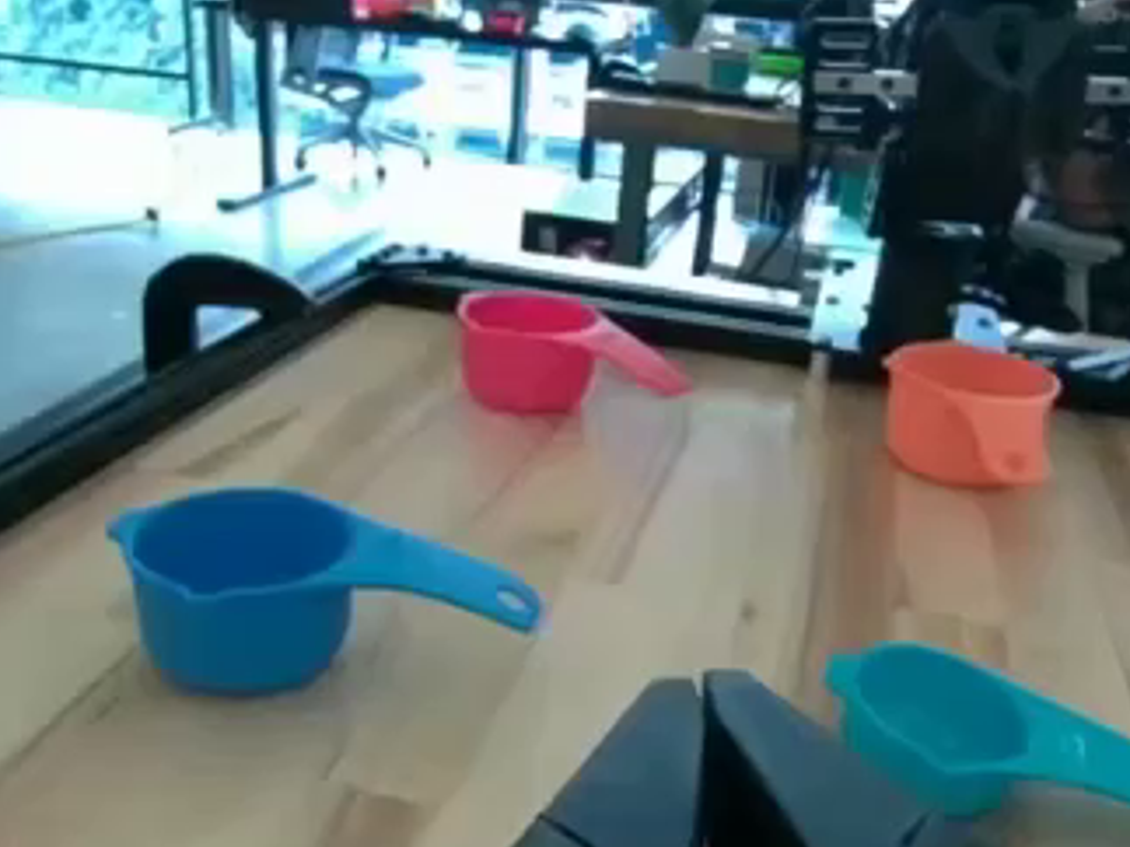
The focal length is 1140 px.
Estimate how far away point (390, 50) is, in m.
3.633
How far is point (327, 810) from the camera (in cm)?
33.4
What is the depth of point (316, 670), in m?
0.390
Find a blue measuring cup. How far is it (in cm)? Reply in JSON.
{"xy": [250, 624], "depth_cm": 36.4}
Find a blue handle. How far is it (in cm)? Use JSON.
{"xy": [407, 565], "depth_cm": 37.8}
